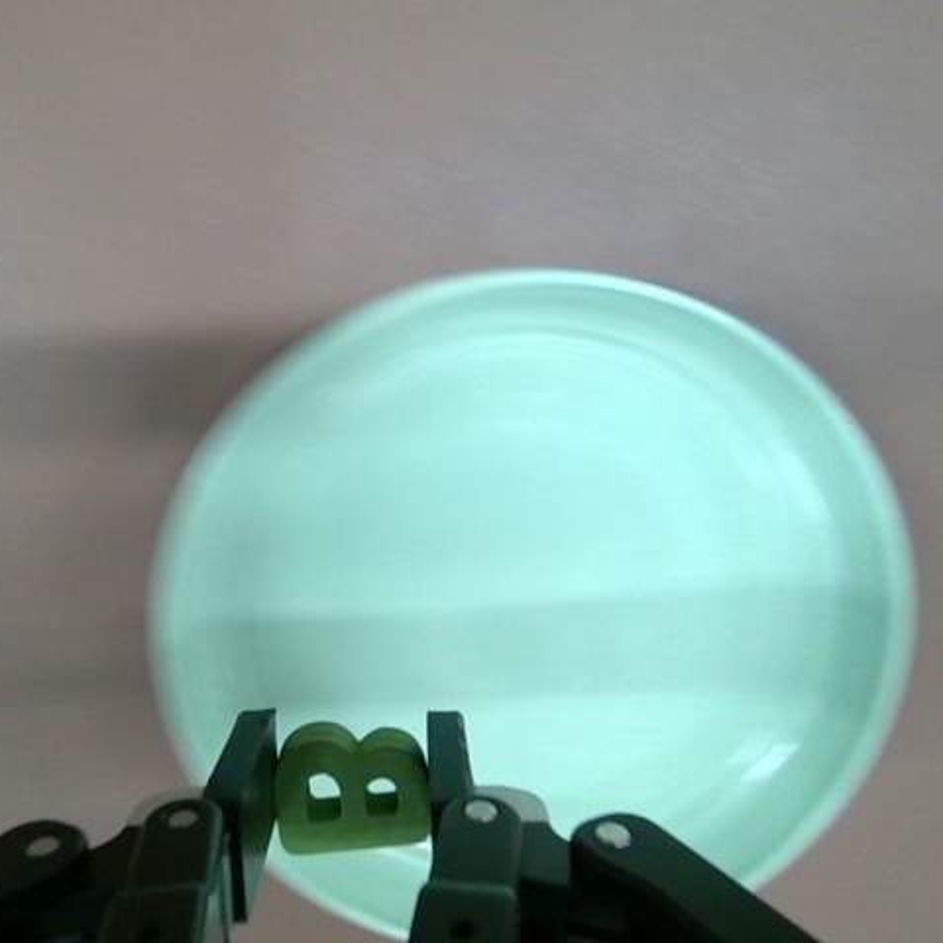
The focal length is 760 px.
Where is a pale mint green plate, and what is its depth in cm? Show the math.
Position in the image: (554, 505)
Endpoints: (183, 484), (912, 626)
Span in the image = sqrt((912 - 183)^2 + (626 - 484)^2) = 743 px
Real span ≈ 19.2 cm
Distance from the camera = focal length * real span / span in the image = 760 * 19.2 / 743 = 19.6 cm
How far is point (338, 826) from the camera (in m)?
0.147
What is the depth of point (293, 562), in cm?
22.0
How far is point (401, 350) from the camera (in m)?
0.200
